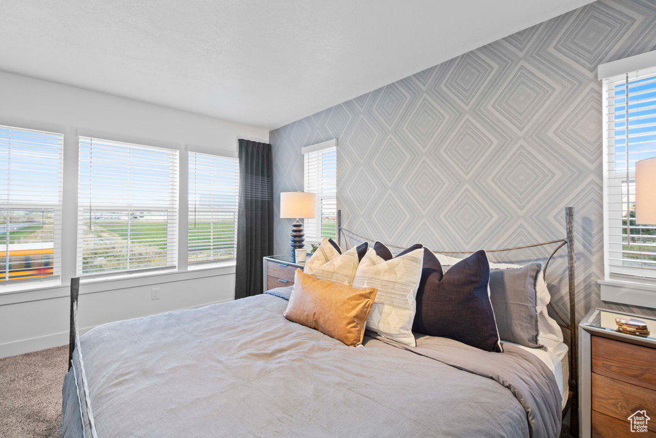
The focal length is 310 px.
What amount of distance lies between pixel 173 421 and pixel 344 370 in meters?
0.65

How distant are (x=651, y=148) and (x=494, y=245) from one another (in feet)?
3.22

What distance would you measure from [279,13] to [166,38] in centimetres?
89

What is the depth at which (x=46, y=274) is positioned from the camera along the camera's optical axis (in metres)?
3.00

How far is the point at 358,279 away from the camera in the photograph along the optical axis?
1.82 metres

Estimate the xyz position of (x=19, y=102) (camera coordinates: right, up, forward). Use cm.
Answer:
(-283, 107, 282)

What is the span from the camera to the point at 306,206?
3.43 m

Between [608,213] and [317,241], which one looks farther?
[317,241]

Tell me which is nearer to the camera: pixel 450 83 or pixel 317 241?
pixel 450 83

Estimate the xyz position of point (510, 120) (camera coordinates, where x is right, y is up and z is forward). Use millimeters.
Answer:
(1289, 691, 2162)

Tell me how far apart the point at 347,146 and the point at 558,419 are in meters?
2.75

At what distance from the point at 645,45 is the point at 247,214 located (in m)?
3.97

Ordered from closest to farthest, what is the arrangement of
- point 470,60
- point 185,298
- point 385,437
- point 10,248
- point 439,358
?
1. point 385,437
2. point 439,358
3. point 470,60
4. point 10,248
5. point 185,298

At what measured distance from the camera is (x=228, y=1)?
1840mm

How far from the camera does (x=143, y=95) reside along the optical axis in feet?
10.7

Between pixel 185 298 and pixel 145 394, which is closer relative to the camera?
pixel 145 394

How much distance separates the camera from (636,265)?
171 centimetres

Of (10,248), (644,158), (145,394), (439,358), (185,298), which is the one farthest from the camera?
(185,298)

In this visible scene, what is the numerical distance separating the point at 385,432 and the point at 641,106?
7.19 ft

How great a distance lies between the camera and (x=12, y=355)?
9.12 ft

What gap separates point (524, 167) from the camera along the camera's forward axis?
210 cm

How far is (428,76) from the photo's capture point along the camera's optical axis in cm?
263

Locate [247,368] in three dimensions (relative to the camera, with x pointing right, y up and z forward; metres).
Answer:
(-0.34, -0.63, 1.30)
